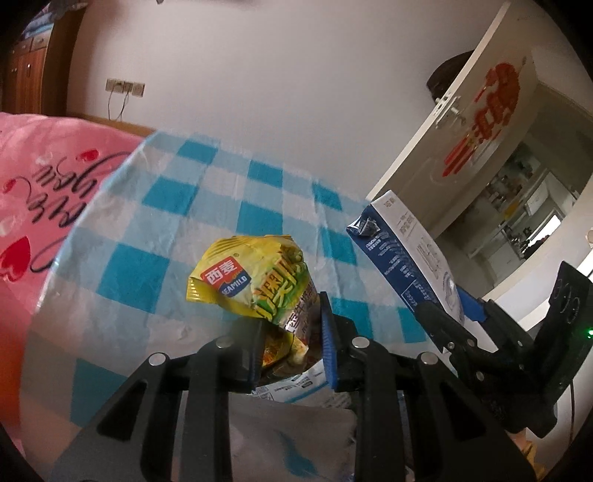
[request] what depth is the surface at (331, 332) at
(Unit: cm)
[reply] 8.6 centimeters
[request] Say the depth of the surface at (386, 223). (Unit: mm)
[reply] 134 millimeters
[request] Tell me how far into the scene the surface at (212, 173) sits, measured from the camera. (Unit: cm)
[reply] 28.9 centimeters
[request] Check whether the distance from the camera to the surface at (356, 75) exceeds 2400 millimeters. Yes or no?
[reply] No
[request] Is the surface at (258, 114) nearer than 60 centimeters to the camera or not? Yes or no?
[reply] No
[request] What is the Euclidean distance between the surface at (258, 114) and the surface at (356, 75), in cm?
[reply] 61.8 centimeters
